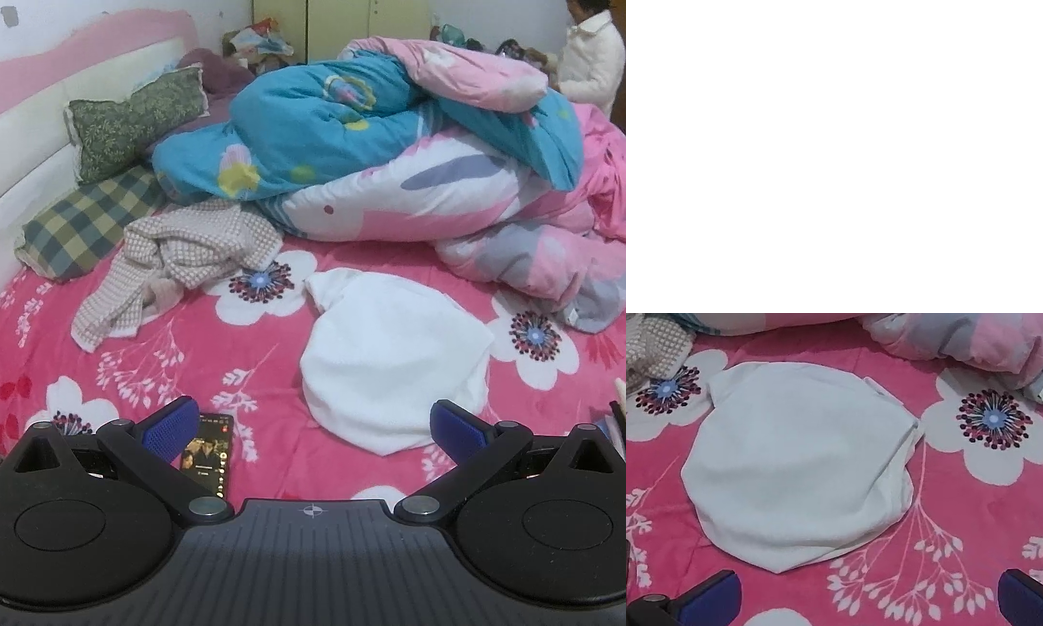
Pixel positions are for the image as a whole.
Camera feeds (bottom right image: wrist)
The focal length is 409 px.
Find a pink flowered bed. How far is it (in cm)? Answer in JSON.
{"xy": [983, 517], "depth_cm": 55.3}
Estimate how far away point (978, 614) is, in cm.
48.3
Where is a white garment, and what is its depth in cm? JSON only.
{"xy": [798, 463], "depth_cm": 51.4}
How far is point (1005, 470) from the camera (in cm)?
59.4
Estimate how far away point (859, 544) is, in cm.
51.7
